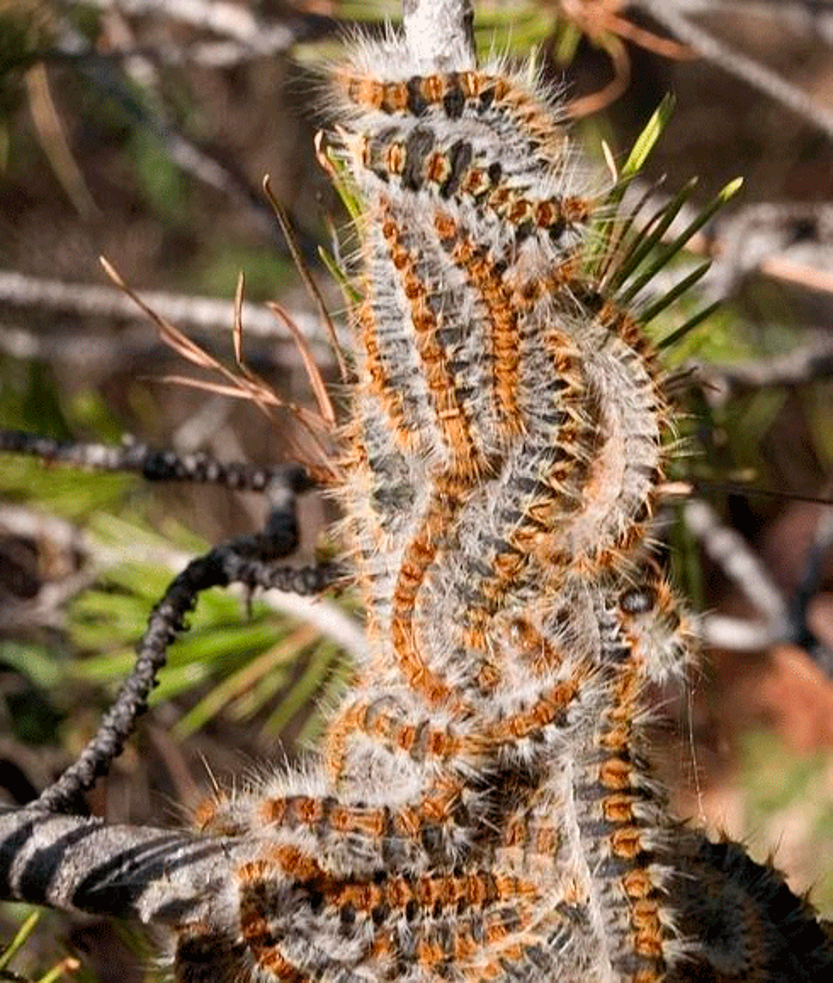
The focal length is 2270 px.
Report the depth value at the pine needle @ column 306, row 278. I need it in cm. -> 22.6 centimetres, roughly.
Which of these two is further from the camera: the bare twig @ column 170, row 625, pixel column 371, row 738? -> It would be the bare twig @ column 170, row 625.
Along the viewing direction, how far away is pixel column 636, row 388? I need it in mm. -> I'd say 196 millimetres.
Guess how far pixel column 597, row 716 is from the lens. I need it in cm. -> Its depth is about 19.3 centimetres.
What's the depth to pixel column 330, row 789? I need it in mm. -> Estimated at 198 millimetres.
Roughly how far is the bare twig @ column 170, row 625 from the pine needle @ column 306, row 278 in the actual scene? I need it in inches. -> Approximately 1.5 inches.
